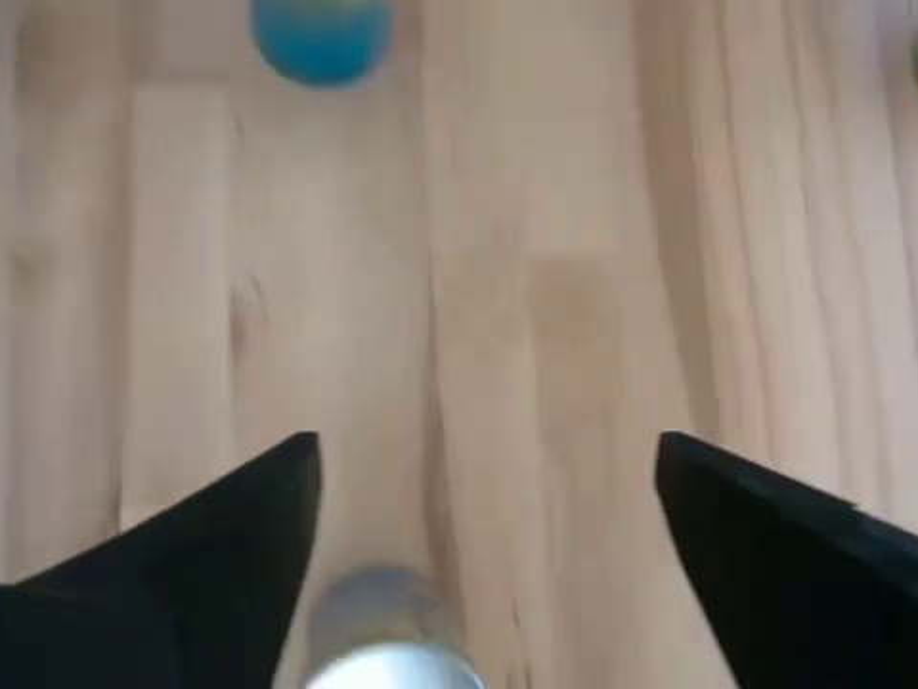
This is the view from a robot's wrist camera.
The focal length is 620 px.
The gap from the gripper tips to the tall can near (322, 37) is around 22 cm.
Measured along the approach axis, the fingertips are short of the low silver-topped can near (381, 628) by 5 cm.
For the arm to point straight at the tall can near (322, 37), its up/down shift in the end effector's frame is 9 cm up.
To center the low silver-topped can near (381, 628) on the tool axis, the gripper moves 3 cm to the left and 9 cm down.
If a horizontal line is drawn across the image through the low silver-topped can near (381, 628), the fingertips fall above it.
